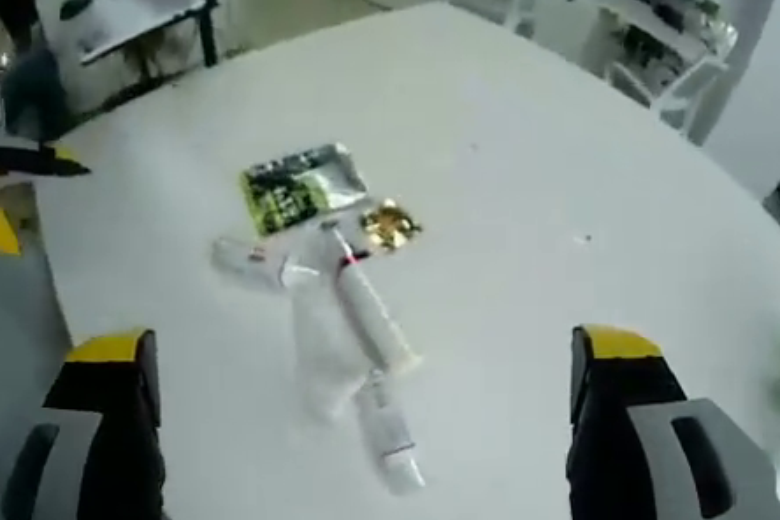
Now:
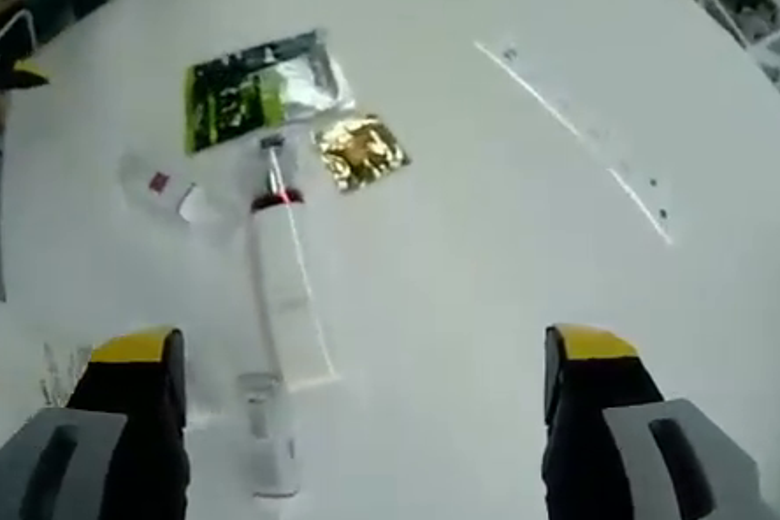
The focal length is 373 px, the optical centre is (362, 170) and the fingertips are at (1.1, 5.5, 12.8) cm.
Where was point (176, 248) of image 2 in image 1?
[277, 304]
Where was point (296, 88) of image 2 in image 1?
[334, 186]
